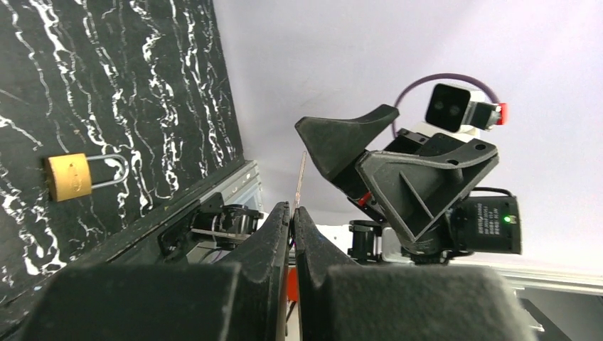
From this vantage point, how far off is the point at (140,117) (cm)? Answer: 51.6cm
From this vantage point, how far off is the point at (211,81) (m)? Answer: 0.702m
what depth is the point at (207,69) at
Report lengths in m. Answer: 0.687m
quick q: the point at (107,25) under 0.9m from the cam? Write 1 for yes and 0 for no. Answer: 1
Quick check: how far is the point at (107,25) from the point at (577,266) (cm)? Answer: 104.5cm
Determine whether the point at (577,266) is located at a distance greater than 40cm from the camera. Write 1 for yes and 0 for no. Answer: 1
